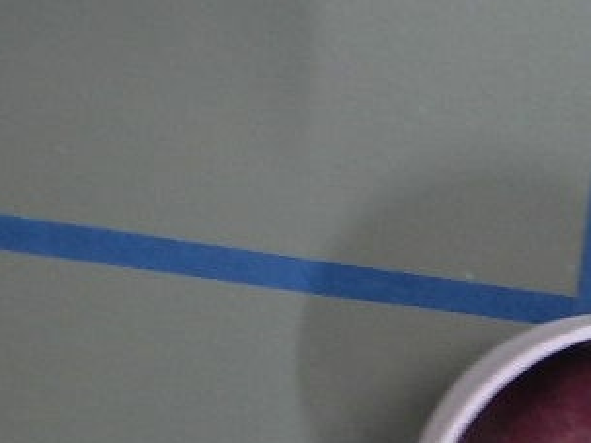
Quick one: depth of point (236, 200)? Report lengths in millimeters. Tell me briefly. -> The camera is separated from point (236, 200) by 267 mm.
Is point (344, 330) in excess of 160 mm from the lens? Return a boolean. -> True
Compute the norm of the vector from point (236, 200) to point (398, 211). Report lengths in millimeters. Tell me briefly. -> The vector from point (236, 200) to point (398, 211) has a length of 48 mm.
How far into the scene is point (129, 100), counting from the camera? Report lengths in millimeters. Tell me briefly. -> Point (129, 100) is at a depth of 260 mm.
